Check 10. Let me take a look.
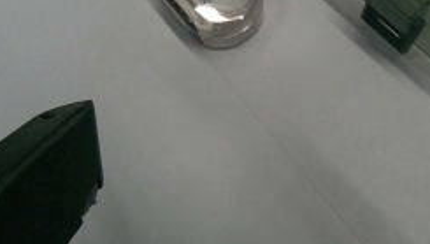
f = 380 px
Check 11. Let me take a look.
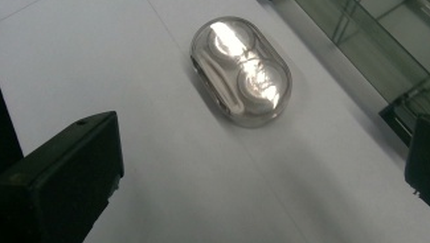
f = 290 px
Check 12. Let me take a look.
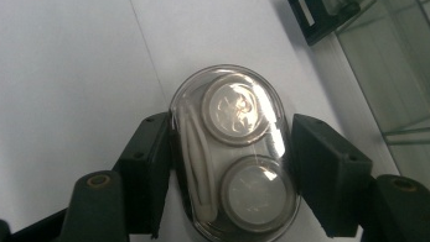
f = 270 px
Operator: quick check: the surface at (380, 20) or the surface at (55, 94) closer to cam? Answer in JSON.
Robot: {"answer": "surface at (380, 20)"}
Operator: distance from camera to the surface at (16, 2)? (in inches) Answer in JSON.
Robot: {"answer_in": 4.6}
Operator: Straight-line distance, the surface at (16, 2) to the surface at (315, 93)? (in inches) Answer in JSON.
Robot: {"answer_in": 5.3}
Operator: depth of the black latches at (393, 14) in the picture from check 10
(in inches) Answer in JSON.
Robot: {"answer_in": 5.8}
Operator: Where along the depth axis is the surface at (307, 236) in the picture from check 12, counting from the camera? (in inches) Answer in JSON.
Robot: {"answer_in": 4.2}
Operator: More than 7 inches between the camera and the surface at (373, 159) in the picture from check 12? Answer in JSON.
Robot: {"answer": false}
